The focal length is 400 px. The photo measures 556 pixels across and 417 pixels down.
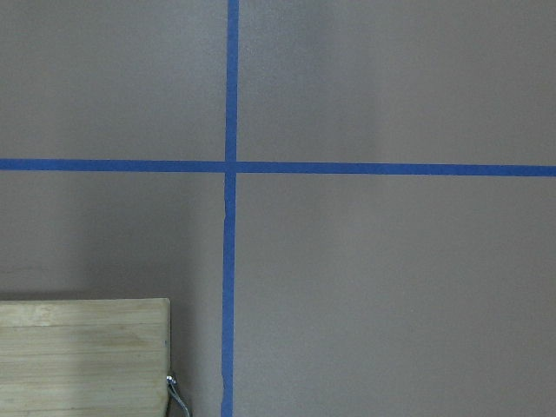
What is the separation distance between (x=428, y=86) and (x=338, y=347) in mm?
257

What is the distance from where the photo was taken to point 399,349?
0.365 metres

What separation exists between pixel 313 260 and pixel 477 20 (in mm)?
280

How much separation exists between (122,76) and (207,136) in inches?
3.68

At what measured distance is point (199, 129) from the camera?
0.364 metres

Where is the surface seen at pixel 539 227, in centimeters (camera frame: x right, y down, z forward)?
(24.6, 1.9, 37.9)

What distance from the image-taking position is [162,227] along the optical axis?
0.357 m

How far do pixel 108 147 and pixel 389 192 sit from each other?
25.8 cm

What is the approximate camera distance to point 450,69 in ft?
1.252

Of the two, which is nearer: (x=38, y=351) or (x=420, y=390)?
(x=38, y=351)

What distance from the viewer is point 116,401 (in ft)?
1.081

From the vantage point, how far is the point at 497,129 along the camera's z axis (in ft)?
1.251

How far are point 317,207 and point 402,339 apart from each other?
0.143 metres

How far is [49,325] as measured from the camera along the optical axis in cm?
32.8

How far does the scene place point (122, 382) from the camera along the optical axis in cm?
33.1

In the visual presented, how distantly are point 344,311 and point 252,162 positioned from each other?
0.522 ft

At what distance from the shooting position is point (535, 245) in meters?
0.378

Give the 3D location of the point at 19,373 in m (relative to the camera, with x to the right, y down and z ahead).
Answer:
(-0.211, 0.135, 0.325)

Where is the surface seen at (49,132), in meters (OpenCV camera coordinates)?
(-0.204, -0.066, 0.355)

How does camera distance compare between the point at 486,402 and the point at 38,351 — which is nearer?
the point at 38,351
